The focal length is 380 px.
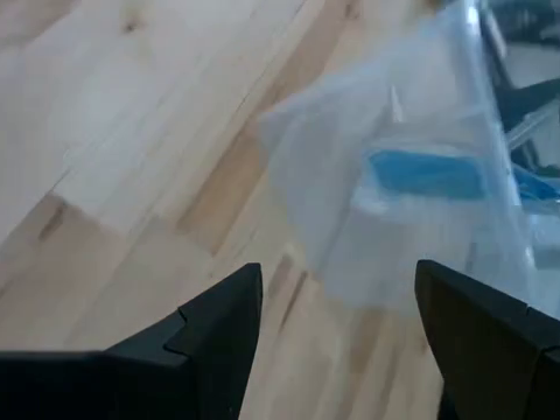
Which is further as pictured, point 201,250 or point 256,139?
point 256,139

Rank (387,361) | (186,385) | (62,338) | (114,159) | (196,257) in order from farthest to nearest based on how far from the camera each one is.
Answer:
(387,361) > (196,257) > (114,159) > (62,338) > (186,385)

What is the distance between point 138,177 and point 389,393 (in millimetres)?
286

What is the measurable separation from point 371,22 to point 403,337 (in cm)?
31.0

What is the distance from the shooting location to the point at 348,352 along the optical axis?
30.0cm

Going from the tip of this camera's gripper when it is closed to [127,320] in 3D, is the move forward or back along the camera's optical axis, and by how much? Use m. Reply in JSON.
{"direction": "forward", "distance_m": 0.082}

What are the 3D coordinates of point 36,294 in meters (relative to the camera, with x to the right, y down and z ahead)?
(-0.103, 0.036, 0.167)

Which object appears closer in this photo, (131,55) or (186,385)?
(186,385)

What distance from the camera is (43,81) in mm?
176

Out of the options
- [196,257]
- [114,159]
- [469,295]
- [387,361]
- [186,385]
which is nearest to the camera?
[186,385]

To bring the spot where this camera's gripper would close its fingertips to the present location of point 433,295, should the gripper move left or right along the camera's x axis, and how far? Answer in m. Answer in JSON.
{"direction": "right", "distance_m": 0.019}

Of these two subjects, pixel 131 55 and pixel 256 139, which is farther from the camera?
pixel 256 139

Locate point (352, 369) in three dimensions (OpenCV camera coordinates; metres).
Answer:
(0.060, 0.130, 0.302)

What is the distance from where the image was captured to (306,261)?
0.276 m

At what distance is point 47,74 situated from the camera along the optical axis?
0.177 meters

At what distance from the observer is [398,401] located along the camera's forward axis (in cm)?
34.4

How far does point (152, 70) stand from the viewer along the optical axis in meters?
0.210

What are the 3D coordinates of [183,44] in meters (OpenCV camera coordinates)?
(-0.055, -0.096, 0.224)

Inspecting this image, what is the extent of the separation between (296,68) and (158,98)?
0.120 m

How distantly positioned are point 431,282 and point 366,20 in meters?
0.340

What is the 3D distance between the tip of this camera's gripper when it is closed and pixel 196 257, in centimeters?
12.8

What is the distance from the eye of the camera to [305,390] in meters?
0.265

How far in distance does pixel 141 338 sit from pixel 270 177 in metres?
0.201

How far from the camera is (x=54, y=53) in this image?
0.590ft

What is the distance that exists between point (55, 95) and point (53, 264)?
7.6 centimetres

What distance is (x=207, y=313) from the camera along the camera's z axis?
7.3 centimetres

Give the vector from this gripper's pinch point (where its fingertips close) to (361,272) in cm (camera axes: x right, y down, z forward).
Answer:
(5.1, 3.3, 21.1)
